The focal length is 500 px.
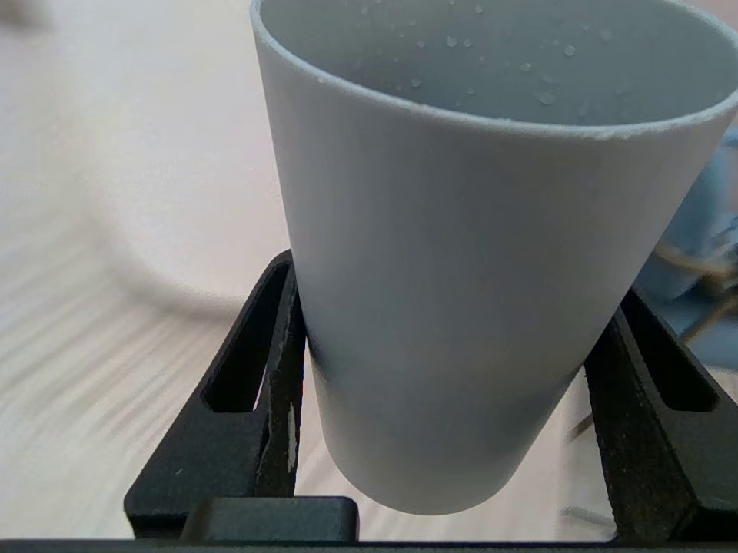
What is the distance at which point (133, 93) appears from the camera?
26.9 centimetres

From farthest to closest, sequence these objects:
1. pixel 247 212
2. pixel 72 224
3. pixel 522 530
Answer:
1. pixel 72 224
2. pixel 247 212
3. pixel 522 530

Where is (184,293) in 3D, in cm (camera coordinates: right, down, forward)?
(-13.3, 1.2, 37.0)

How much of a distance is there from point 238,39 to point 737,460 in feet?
0.795

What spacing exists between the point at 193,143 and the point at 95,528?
0.647 ft

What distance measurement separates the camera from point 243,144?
0.267m

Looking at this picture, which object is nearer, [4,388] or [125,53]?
[125,53]

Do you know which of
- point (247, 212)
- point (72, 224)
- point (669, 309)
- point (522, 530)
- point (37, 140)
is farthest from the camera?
point (669, 309)

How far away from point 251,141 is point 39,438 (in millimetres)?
199

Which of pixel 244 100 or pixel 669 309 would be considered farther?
pixel 669 309

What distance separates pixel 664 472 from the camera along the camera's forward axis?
0.254 feet

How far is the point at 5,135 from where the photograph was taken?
1.826 ft

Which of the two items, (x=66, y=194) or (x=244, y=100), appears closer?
(x=244, y=100)

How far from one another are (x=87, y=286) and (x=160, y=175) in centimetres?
13.4

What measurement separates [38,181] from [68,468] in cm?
32.8

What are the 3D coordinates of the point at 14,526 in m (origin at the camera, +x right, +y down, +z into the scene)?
(-0.168, 0.119, 0.243)

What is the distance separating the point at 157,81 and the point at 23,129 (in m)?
0.419

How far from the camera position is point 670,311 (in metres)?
0.855

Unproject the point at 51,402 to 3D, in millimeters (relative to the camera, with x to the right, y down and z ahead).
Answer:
(-184, 73, 297)

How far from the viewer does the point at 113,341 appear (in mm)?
335

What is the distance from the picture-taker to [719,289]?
0.765m

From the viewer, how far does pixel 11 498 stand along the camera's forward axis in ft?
0.831

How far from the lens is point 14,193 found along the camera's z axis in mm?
470
